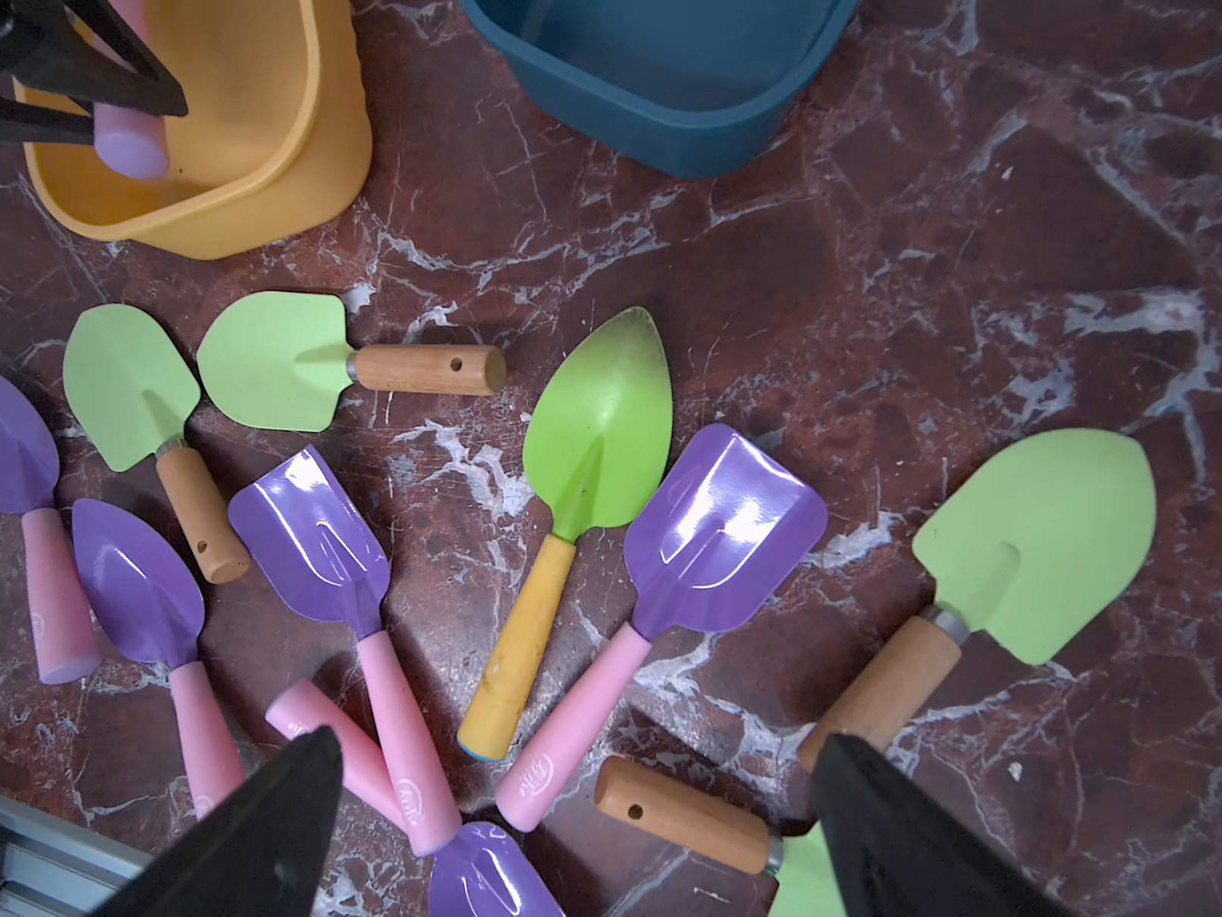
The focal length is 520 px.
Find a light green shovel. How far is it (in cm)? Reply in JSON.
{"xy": [1036, 542], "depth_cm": 22.9}
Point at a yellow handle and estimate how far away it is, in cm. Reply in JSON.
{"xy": [486, 733], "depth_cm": 23.9}
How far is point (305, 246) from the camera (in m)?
0.300
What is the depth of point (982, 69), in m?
0.235
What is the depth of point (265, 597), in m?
0.305
